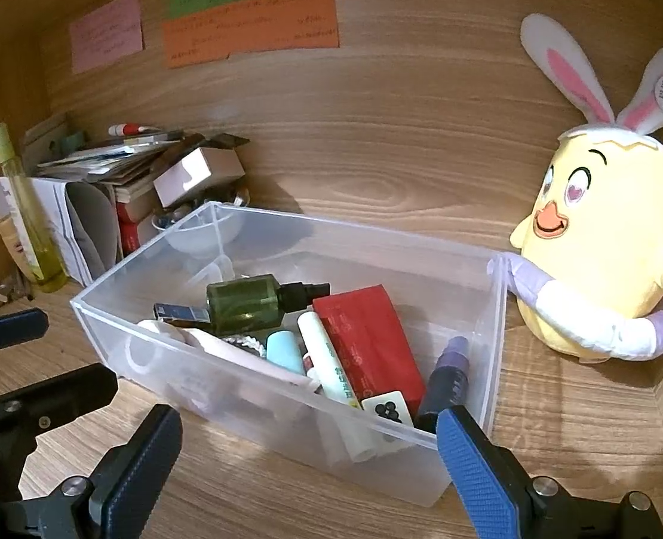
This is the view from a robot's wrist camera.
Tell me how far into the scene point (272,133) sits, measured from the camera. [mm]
About 376 mm.

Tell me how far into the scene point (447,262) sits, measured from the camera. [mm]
About 262 mm.

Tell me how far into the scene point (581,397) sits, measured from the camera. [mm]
About 216 mm.

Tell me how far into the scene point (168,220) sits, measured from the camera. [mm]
About 357 mm.

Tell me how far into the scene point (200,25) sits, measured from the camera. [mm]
About 323 mm.

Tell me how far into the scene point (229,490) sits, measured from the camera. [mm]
About 175 mm.

